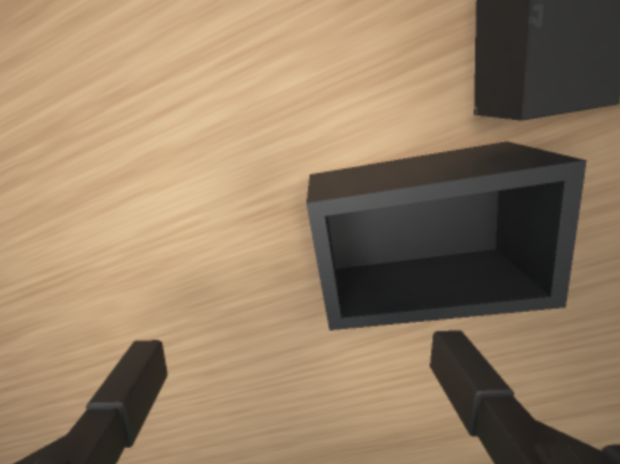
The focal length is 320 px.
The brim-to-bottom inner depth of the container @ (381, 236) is 2.1 inches.
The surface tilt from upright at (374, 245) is 90 deg.
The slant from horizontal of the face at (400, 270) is 90 deg.
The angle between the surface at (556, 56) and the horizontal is 0 deg.
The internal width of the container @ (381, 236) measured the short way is 2.4 inches.
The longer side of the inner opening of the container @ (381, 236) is 4.2 inches.
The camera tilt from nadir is 24 deg.
